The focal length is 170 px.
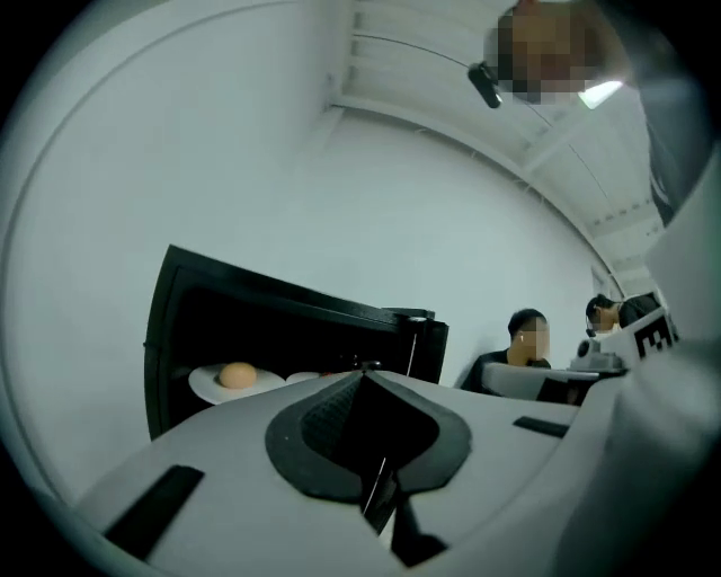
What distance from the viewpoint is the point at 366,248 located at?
1.019 meters

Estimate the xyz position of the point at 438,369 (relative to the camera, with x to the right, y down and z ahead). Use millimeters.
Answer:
(128, 137, 256)

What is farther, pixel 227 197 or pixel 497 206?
pixel 497 206

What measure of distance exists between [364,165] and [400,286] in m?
0.929

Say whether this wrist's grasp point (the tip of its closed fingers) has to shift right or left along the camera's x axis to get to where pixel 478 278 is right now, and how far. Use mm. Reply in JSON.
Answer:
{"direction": "right", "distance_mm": 823}

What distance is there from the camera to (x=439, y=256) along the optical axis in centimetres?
107.0

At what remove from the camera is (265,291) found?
184mm

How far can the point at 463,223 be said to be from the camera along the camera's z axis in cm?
112.6

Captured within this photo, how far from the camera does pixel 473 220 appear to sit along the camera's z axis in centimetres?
114.2

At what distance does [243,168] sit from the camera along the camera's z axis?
56.6cm

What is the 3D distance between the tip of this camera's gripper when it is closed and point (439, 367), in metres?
0.208

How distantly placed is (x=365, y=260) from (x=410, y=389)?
955mm

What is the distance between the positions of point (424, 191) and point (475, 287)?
0.801 meters

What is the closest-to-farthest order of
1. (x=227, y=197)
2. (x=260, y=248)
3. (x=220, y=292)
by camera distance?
(x=220, y=292) < (x=227, y=197) < (x=260, y=248)

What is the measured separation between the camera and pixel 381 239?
103.7 centimetres

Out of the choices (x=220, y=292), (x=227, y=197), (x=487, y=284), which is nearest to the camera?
(x=220, y=292)

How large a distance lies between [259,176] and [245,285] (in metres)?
0.861

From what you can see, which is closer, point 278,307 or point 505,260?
point 278,307

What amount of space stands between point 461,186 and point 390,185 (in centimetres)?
63.4

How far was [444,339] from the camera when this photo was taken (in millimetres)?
262

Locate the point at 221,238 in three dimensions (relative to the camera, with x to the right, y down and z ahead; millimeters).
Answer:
(-594, -207, 579)

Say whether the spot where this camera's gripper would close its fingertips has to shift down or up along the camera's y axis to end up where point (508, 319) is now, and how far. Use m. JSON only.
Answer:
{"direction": "down", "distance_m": 0.199}

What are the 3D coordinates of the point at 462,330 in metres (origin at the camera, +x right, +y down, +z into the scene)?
(0.671, 0.292, 1.032)

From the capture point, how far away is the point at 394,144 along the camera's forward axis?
3.791 ft

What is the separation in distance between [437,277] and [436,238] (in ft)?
0.904

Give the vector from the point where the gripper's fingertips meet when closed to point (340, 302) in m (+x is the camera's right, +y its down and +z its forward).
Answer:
(-0.039, -0.032, 0.125)

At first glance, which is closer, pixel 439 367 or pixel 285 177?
pixel 439 367
